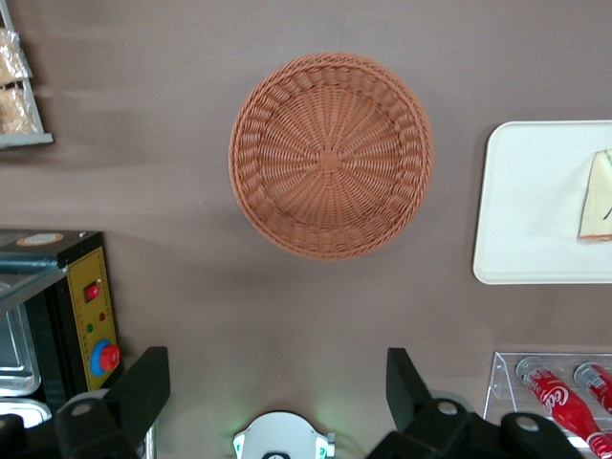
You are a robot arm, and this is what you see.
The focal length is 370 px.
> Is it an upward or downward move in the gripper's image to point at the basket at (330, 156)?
up
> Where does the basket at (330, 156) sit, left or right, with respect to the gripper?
right
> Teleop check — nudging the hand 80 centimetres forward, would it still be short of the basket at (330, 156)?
no
